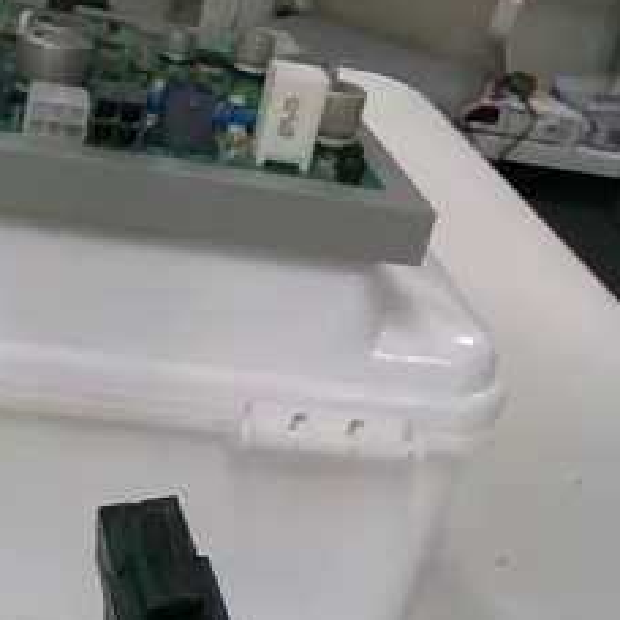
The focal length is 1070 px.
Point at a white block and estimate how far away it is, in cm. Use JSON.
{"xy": [295, 101], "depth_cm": 26.3}
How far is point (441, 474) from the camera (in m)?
0.290
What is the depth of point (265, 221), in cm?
25.6
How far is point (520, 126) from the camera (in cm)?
304.9
